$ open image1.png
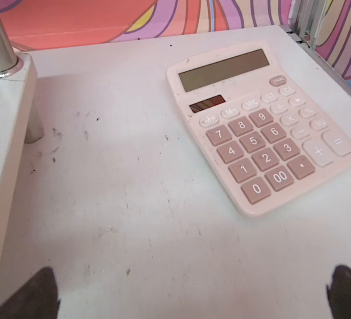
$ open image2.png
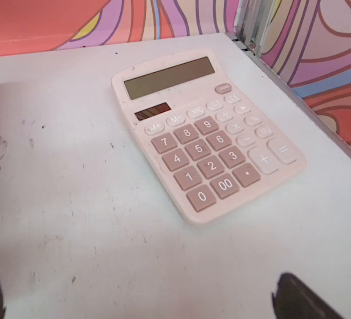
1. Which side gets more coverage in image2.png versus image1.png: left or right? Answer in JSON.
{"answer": "right"}
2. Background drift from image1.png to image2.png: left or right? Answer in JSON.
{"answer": "left"}
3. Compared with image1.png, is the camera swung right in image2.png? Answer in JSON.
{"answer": "yes"}
